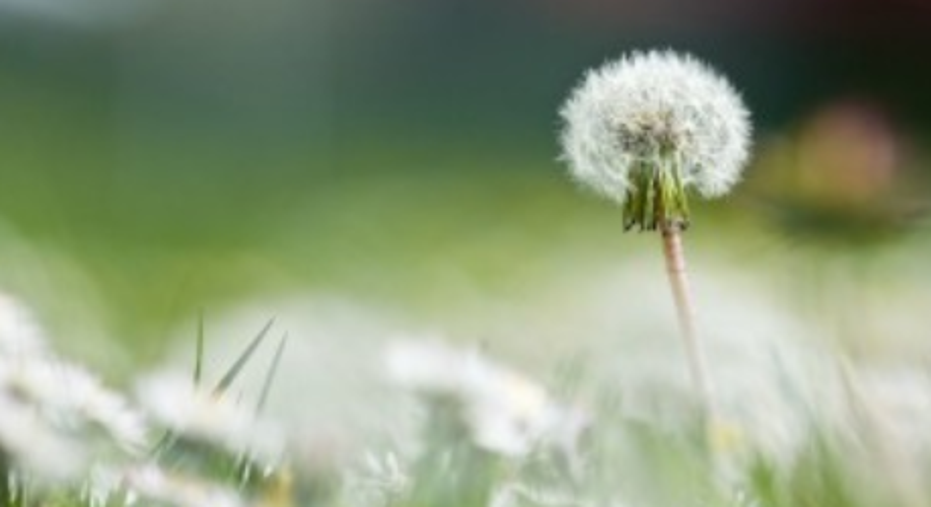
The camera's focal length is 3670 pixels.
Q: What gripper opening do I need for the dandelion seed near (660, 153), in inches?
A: roughly 1.3 inches
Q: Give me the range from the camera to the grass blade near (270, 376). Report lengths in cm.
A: roughly 68.1 centimetres
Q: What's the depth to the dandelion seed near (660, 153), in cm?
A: roughly 69.2 centimetres
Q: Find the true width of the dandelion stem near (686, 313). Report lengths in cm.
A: roughly 0.3 centimetres
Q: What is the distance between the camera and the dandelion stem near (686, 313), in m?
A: roughly 0.677 metres
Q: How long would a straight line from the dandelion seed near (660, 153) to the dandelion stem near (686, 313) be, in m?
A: roughly 0.034 metres
